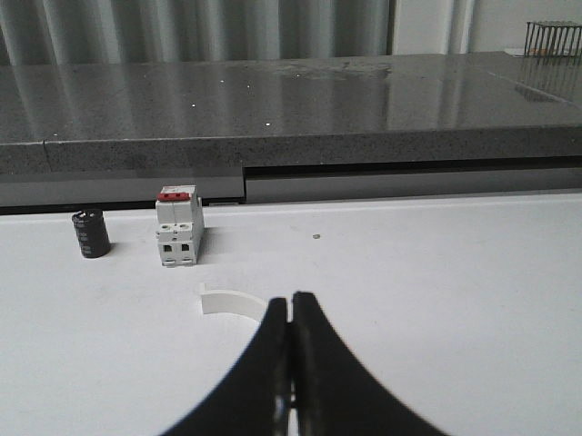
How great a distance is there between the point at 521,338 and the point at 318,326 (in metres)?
0.336

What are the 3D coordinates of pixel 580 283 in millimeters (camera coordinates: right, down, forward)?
(277, 72, 427)

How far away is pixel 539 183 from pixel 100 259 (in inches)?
22.03

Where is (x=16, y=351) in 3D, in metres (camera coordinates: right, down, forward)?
(-0.217, 0.116, 0.361)

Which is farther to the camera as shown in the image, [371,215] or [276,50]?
[276,50]

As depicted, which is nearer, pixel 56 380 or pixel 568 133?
pixel 56 380

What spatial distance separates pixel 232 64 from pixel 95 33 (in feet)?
1.062

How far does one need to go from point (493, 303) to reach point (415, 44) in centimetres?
83.3

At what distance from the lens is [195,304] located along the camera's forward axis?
411 mm

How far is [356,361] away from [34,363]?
0.352 meters

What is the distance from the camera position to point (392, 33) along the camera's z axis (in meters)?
1.070

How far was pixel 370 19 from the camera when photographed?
1040 mm

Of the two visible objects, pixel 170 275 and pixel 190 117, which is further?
pixel 190 117

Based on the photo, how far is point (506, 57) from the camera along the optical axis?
101.4 centimetres

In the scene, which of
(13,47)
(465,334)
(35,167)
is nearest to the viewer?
(465,334)

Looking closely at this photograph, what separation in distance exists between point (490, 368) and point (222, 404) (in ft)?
1.070

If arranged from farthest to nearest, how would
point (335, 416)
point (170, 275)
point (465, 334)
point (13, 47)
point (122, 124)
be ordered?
1. point (13, 47)
2. point (122, 124)
3. point (170, 275)
4. point (465, 334)
5. point (335, 416)

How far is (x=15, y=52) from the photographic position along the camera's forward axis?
1010 mm

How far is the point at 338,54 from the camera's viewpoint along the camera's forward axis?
1.047 m

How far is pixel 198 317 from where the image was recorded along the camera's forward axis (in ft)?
1.296

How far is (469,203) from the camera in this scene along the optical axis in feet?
1.909

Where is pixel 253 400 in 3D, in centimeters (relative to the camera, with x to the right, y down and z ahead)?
(-0.5, 3.0, 6.9)

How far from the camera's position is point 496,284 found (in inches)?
16.86
